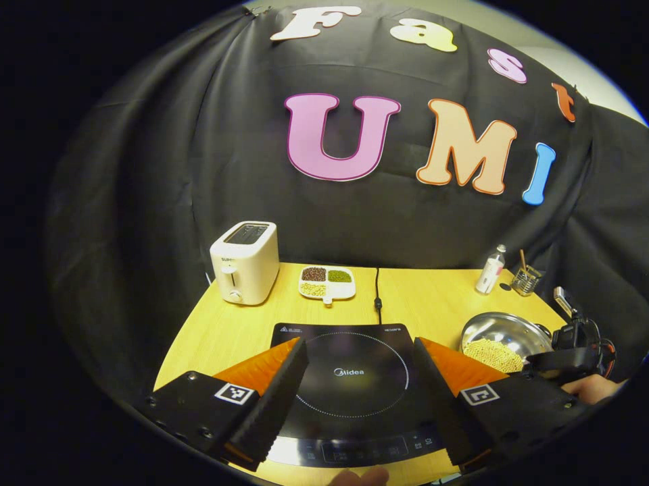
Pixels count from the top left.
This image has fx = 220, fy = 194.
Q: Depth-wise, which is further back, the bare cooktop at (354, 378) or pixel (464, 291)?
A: pixel (464, 291)
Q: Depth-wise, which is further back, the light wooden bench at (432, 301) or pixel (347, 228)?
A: pixel (347, 228)
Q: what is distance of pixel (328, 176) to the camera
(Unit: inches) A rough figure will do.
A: 22 in
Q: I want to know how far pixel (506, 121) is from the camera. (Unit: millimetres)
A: 384 mm
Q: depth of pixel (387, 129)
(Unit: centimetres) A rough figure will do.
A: 48 cm
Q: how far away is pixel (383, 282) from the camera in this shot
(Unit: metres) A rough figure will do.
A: 0.62 m
